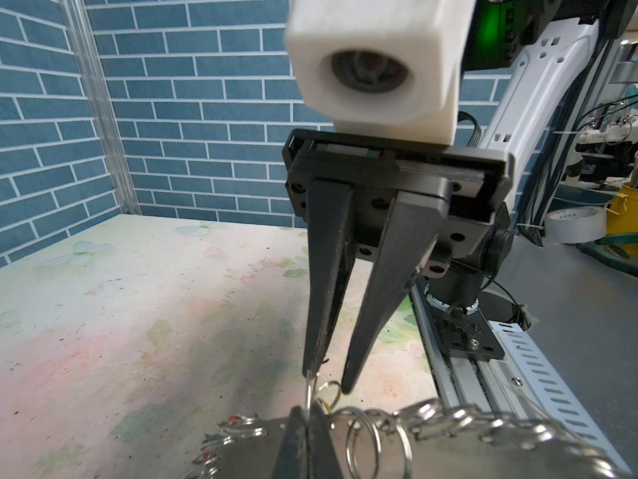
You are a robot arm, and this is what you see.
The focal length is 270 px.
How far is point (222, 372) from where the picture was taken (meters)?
0.281 meters
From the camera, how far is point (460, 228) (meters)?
0.115 meters
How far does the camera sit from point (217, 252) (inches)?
20.6 inches
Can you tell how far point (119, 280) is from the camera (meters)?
0.422 meters
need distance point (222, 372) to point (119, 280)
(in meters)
0.275 meters
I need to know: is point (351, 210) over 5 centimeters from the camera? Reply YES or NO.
YES
